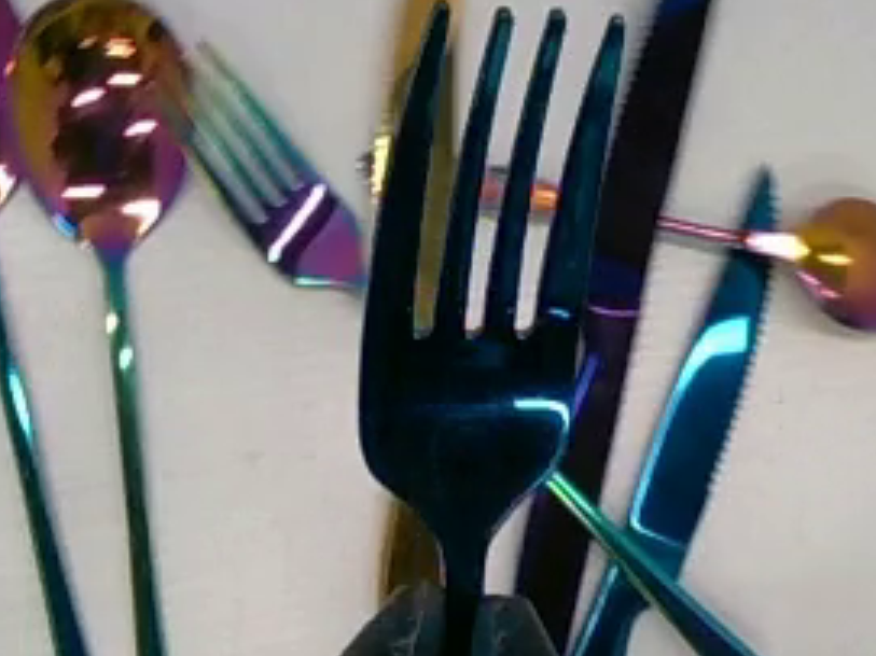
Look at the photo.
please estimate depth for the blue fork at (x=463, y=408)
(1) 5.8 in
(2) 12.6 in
1

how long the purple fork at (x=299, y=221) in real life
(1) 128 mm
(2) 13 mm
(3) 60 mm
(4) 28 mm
3

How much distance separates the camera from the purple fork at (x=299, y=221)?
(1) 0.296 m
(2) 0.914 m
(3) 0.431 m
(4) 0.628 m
1

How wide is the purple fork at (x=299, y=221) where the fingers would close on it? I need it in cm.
2.1 cm.

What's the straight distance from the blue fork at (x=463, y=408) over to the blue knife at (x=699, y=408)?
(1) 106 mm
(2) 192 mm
2

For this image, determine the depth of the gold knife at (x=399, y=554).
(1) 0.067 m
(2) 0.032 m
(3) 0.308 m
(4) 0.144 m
3

